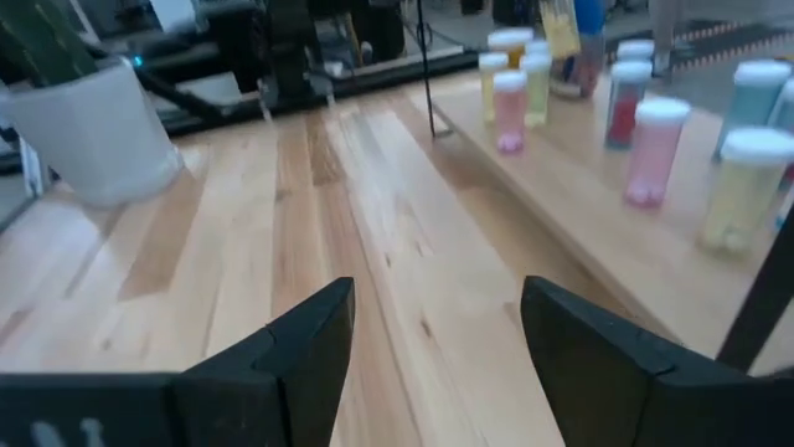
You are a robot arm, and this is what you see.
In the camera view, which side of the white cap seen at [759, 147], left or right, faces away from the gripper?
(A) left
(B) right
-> (B) right
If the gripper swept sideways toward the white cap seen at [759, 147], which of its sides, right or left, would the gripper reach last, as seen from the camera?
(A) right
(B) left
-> (A) right
